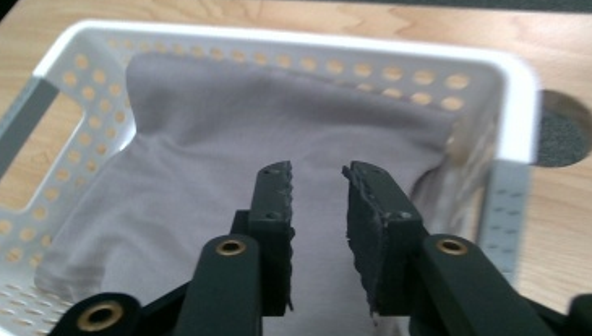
Operator: How far off is the cloth at x=190, y=177 from whoever took this picture?
Robot: 21.6 cm
Operator: How far off is the spot at pixel x=127, y=228 from whoever took this picture?
Robot: 20.9 cm
Operator: How far off is the spot at pixel x=391, y=267 from whoever took this picture?
Robot: 7.5 cm
Operator: How far off is the spot at pixel x=506, y=104 from whoever took this picture?
Robot: 12.9 cm
